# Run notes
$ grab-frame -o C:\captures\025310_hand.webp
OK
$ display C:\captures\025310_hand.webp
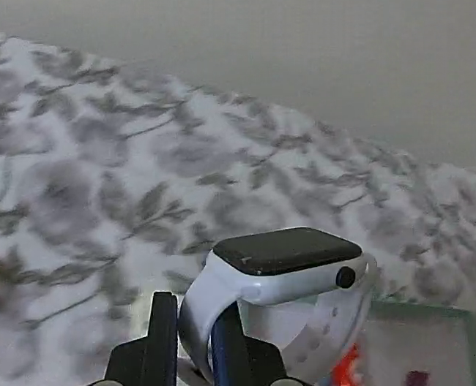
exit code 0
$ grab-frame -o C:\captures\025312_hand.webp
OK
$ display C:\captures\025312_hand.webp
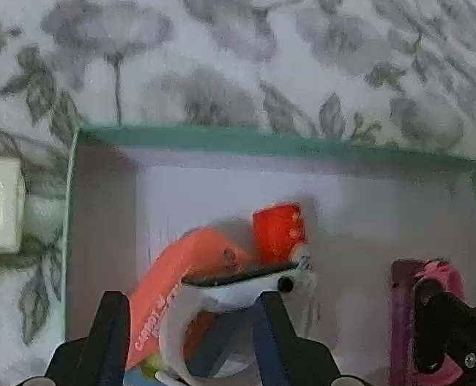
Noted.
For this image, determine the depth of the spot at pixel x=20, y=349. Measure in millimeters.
The camera is separated from the spot at pixel x=20, y=349 by 158 millimetres.
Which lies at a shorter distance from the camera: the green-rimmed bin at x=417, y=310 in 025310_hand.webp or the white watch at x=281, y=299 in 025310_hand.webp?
Of the two, the green-rimmed bin at x=417, y=310 in 025310_hand.webp and the white watch at x=281, y=299 in 025310_hand.webp, the one nearest the camera is the white watch.
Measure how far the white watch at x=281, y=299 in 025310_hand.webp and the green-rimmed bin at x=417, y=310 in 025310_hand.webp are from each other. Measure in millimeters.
The Euclidean distance from the white watch at x=281, y=299 in 025310_hand.webp to the green-rimmed bin at x=417, y=310 in 025310_hand.webp measures 309 millimetres.
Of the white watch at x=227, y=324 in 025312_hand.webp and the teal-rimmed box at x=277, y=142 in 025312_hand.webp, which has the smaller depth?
Checking the white watch at x=227, y=324 in 025312_hand.webp against the teal-rimmed box at x=277, y=142 in 025312_hand.webp, the one with less depth is the white watch.
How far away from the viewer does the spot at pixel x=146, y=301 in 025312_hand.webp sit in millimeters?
The spot at pixel x=146, y=301 in 025312_hand.webp sits 162 millimetres from the camera.
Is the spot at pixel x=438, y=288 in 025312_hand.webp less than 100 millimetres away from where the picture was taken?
no
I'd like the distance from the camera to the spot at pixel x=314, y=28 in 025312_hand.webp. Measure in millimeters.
The camera is separated from the spot at pixel x=314, y=28 in 025312_hand.webp by 285 millimetres.
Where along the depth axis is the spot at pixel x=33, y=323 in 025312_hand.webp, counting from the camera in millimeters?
The camera sees the spot at pixel x=33, y=323 in 025312_hand.webp at a depth of 164 millimetres.
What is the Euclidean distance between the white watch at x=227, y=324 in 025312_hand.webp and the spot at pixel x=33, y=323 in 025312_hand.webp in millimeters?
The straight-line distance between the white watch at x=227, y=324 in 025312_hand.webp and the spot at pixel x=33, y=323 in 025312_hand.webp is 78 millimetres.
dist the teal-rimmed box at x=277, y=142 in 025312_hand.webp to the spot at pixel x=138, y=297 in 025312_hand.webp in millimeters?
The segment joining the teal-rimmed box at x=277, y=142 in 025312_hand.webp and the spot at pixel x=138, y=297 in 025312_hand.webp has a length of 93 millimetres.
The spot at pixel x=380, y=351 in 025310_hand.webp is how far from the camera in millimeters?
The camera sees the spot at pixel x=380, y=351 in 025310_hand.webp at a depth of 354 millimetres.
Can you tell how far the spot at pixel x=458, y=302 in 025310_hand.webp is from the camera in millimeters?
The distance from the camera to the spot at pixel x=458, y=302 in 025310_hand.webp is 421 millimetres.
